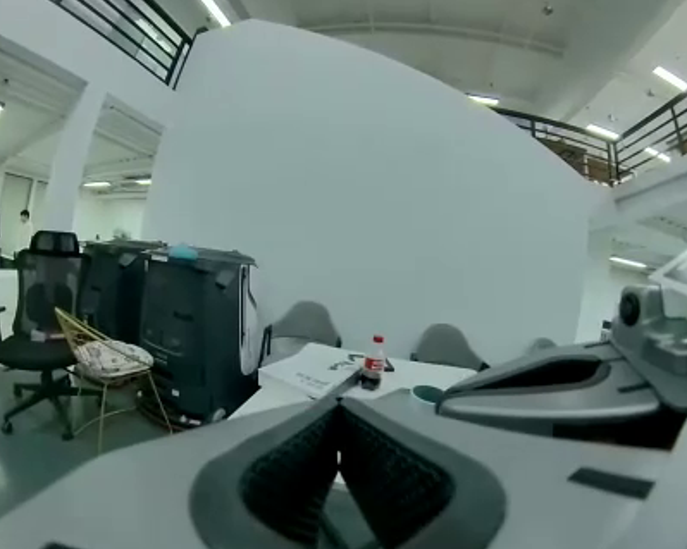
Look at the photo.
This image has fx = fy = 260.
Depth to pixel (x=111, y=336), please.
143.2cm
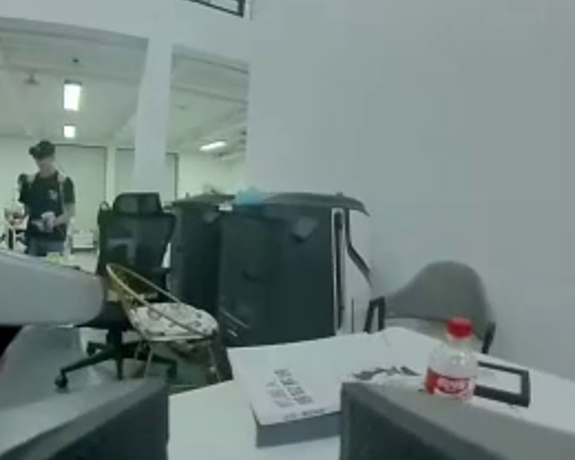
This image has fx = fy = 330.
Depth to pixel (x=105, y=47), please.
282.5cm
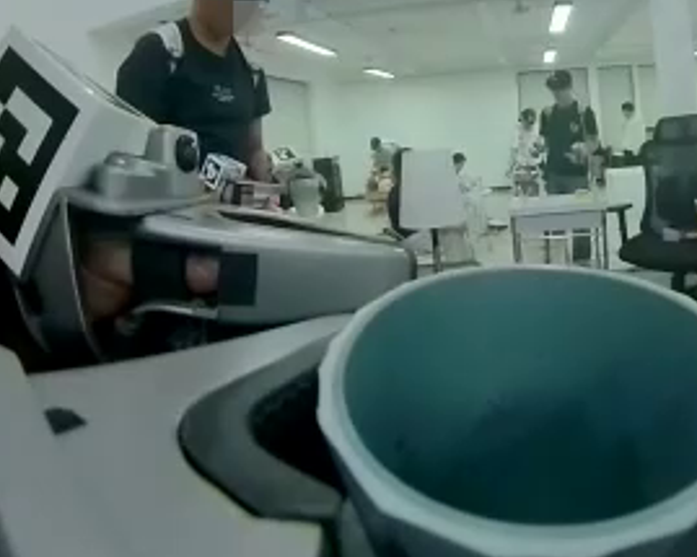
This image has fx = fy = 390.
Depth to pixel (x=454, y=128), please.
561.6cm
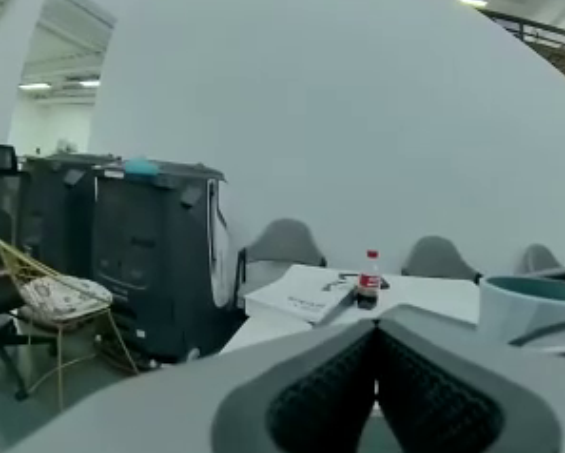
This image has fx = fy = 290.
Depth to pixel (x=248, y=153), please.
198.5cm
